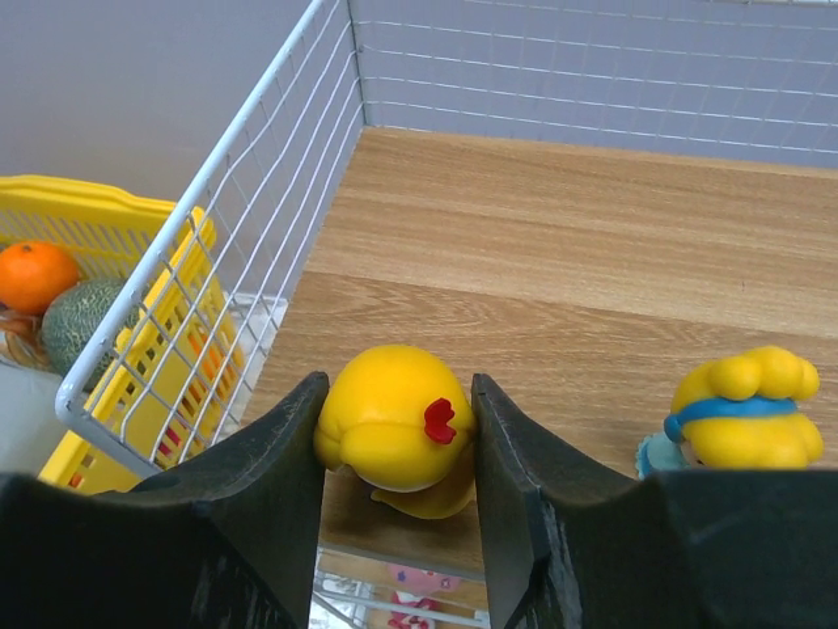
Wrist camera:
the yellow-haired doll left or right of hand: Right.
